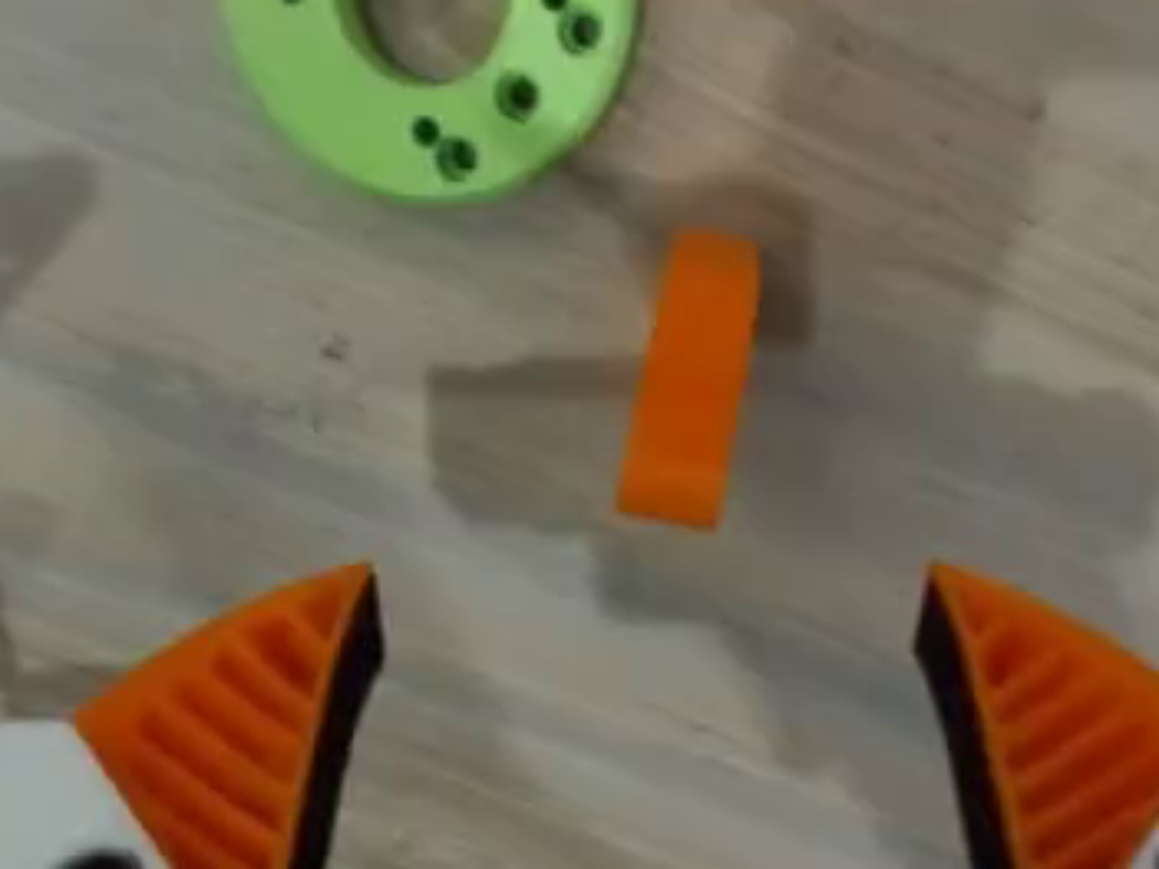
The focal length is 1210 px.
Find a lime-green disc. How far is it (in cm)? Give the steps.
Location: (440, 143)
Edge pixels: (255, 92), (615, 92)
Apparent span = 615 - 255 = 360 px
True span ~ 8.1 cm
Depth = focal length * true span / apparent span = 1210 * 8.1 / 360 = 27.2 cm
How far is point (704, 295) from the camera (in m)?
0.24
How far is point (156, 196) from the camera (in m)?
0.30
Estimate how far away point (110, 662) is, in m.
0.36
